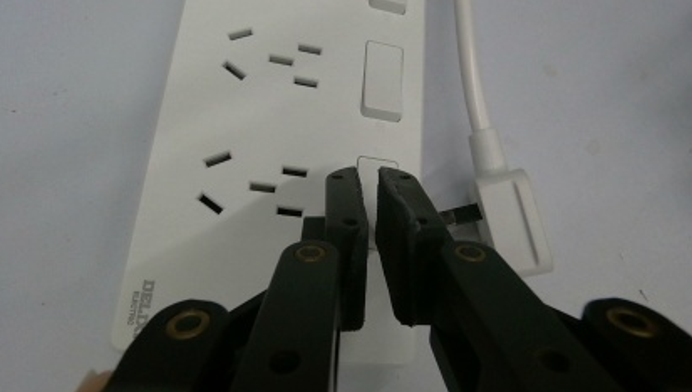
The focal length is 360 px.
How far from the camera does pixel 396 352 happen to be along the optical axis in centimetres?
10.8

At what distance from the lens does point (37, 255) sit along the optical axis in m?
0.113

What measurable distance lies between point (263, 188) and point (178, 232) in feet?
0.088

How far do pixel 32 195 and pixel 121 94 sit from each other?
0.044 meters

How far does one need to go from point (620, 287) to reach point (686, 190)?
0.067 meters

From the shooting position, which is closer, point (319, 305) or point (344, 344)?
point (319, 305)

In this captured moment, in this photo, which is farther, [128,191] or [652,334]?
[128,191]

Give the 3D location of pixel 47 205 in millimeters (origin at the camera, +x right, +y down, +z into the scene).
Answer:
(-98, 3, 117)

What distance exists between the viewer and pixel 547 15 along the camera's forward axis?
18.1 centimetres

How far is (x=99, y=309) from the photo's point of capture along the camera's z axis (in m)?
0.114

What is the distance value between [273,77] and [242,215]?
46mm

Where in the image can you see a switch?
(374, 166)

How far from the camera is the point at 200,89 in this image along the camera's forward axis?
0.112 meters

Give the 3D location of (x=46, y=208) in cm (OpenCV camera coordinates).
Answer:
(-9.8, 0.4, 11.7)

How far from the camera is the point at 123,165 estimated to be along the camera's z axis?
0.125m

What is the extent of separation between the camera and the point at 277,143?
11.3 cm

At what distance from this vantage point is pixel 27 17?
0.423 feet

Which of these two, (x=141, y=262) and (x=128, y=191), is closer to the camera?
(x=141, y=262)
